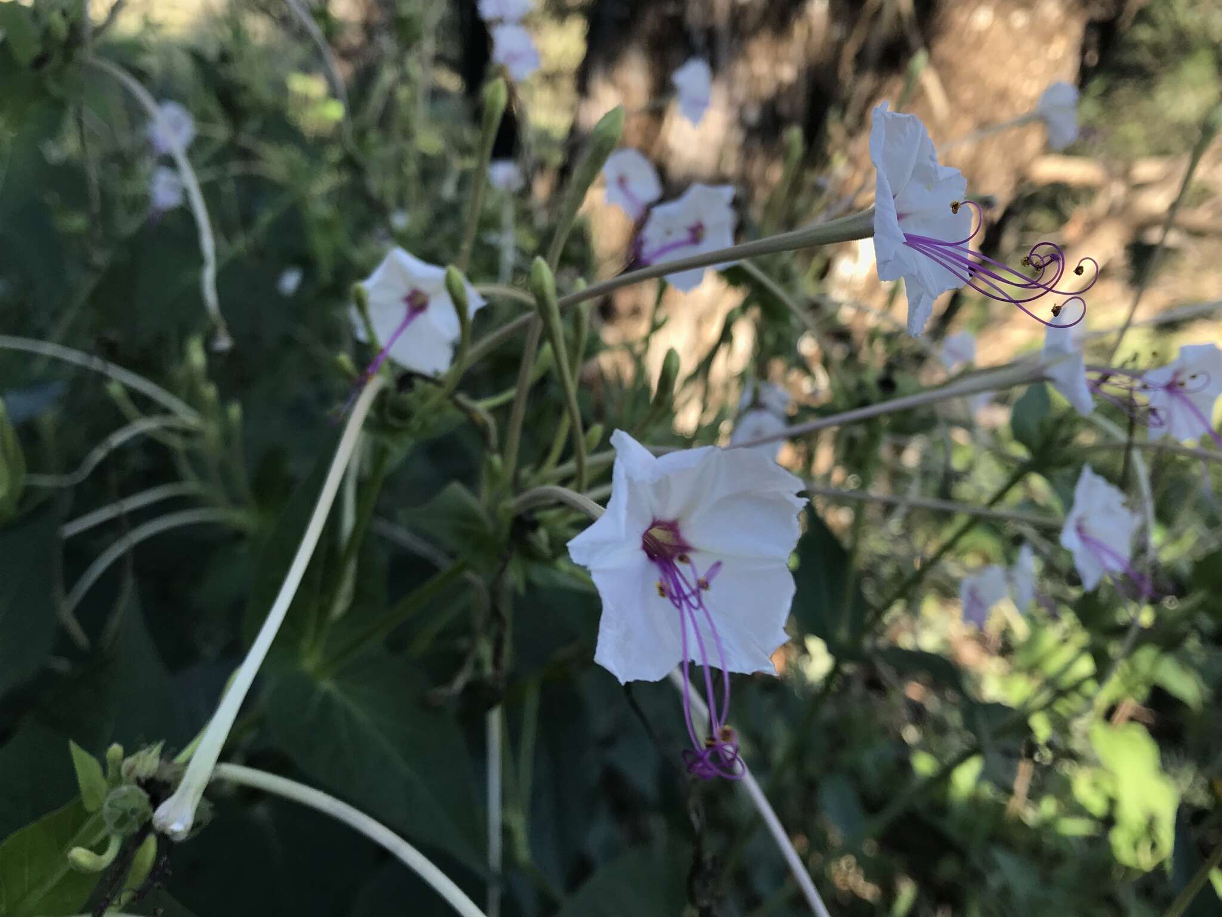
Depth comparison of the green leaf near (x=382, y=750) and the curled purple filament near (x=692, y=613): the farther is the green leaf.
Taking depth into account, the curled purple filament near (x=692, y=613) and the green leaf near (x=382, y=750) are 8.9 centimeters apart.
